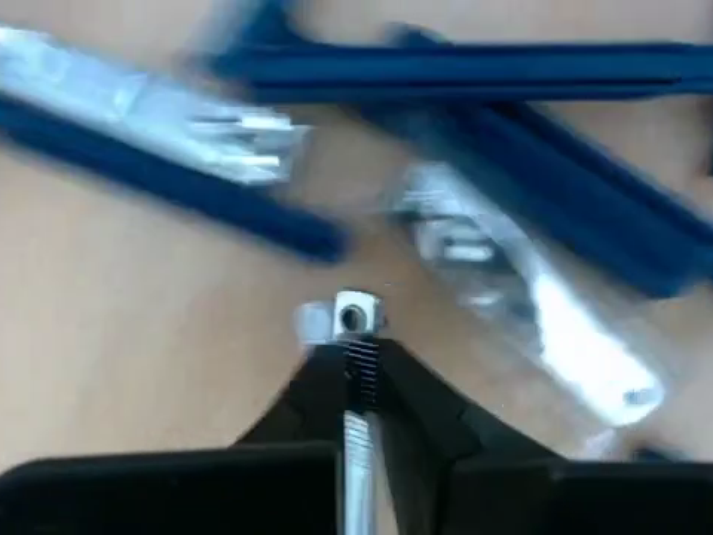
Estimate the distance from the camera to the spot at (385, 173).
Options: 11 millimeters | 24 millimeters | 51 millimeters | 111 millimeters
111 millimeters
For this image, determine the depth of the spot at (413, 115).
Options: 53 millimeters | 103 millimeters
103 millimeters
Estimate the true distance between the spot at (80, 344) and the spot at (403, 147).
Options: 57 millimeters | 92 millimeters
92 millimeters
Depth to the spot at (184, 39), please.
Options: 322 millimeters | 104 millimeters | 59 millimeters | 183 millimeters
104 millimeters
